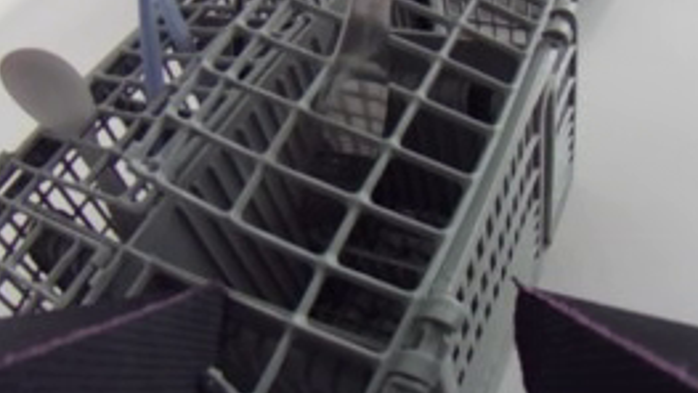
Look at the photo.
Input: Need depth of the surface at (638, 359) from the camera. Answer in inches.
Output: The surface at (638, 359) sits about 2.3 inches away.
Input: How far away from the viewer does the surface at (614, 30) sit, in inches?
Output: Its depth is about 13.1 inches.
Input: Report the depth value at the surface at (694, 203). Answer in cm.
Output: Roughly 24.1 centimetres from the viewpoint.
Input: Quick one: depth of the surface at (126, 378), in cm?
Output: About 7.3 centimetres.
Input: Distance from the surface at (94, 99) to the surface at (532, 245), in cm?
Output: About 16.3 centimetres, straight-line.
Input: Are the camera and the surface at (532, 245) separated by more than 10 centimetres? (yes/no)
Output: Yes
